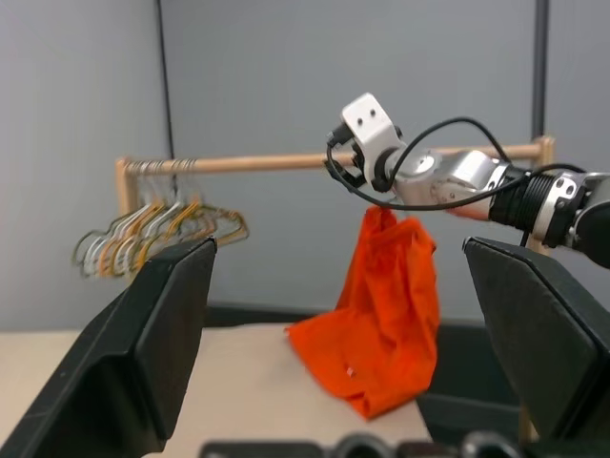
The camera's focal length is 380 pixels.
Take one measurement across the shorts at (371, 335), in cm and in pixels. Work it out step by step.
Actual size ≈ 25.8 cm
Endpoints: (332, 395), (434, 244)
Size in the image = sqrt((434 - 332)^2 + (395 - 244)^2) = 182 px
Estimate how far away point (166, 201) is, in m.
0.73
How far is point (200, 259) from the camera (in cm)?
9.1
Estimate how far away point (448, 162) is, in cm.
38.5
